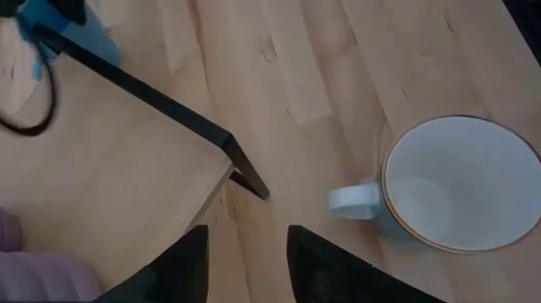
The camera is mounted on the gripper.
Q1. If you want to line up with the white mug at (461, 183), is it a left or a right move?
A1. right

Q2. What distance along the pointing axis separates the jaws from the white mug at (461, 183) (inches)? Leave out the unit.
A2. 5.1

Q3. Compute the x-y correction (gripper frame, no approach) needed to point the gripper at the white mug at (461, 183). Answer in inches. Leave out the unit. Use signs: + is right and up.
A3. (6.5, -1.0)

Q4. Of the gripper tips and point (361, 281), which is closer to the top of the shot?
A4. the gripper tips

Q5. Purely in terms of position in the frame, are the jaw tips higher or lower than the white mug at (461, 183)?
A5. lower

